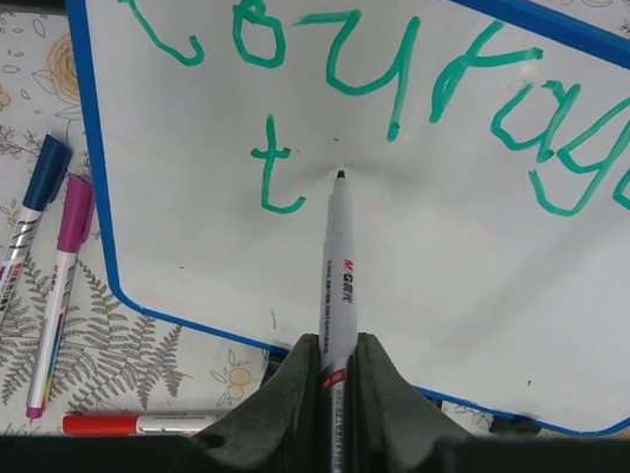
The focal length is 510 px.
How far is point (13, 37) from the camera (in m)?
0.28
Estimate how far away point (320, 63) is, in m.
0.16
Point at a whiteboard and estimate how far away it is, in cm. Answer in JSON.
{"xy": [595, 225], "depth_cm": 18.5}
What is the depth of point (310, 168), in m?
0.19
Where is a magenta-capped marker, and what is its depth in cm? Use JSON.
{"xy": [79, 201], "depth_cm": 28.4}
